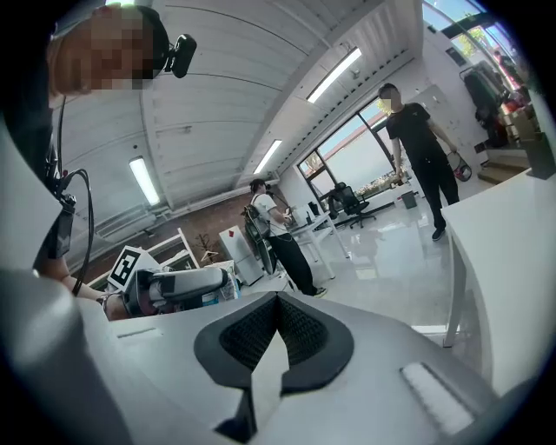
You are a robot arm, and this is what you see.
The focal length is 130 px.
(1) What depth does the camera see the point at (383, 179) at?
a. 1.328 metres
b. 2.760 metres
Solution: b
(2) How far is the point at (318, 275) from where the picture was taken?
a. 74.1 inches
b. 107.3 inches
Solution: a
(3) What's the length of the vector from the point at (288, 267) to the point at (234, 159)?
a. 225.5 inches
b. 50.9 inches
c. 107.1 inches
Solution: c
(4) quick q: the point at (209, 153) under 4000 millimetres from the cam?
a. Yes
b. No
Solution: a
